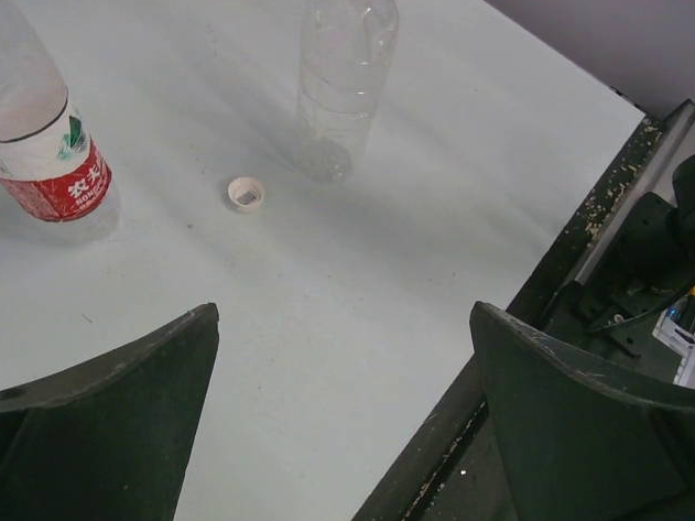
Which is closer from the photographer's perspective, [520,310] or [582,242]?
[520,310]

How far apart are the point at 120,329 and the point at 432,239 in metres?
0.27

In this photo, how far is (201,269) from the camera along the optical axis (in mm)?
350

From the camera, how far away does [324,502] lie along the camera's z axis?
293 millimetres

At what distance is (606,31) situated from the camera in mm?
576

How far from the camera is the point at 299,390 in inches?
12.71

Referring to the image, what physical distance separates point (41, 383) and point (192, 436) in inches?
2.12

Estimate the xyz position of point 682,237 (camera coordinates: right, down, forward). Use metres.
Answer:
(0.280, -0.019, 0.355)

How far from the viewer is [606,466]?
0.238ft

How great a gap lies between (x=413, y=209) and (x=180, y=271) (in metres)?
0.22

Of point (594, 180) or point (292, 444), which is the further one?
point (594, 180)

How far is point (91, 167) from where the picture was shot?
0.29m

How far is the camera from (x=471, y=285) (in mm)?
391

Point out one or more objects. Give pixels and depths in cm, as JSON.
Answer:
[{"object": "labelled bottle", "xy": [51, 162], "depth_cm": 25.4}]

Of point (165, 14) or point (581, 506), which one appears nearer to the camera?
point (581, 506)

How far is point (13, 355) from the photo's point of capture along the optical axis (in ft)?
0.98

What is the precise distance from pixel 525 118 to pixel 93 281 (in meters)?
0.48

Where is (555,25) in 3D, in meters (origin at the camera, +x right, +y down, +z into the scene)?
(0.297, -0.334, 0.608)
